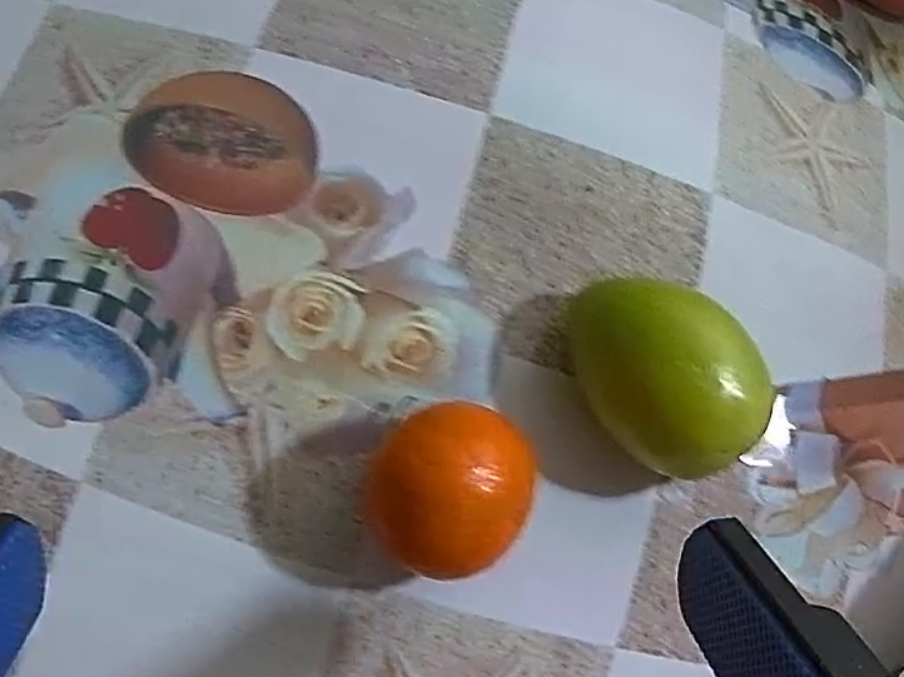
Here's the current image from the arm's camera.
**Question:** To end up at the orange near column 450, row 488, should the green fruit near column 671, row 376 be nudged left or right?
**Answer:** Left.

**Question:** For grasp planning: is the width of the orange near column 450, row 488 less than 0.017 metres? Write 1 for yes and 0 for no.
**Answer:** 0

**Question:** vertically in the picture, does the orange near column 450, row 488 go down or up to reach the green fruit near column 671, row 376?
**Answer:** Up.

